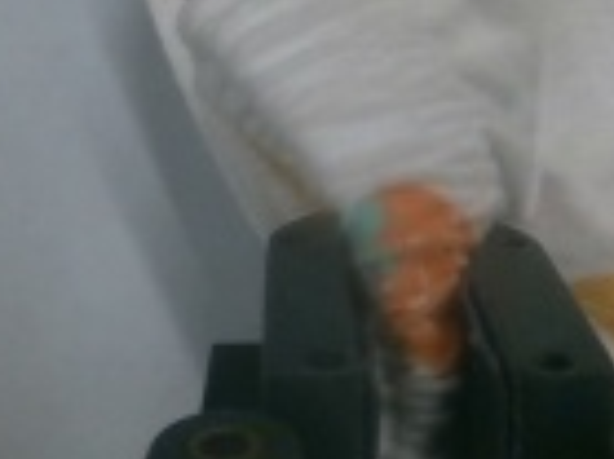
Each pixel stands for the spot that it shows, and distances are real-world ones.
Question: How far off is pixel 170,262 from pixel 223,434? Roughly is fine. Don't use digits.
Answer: Sixty-two millimetres

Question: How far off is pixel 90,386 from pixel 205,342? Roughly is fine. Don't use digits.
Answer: Fifteen millimetres

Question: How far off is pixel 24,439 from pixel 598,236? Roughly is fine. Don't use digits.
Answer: Seventy-three millimetres

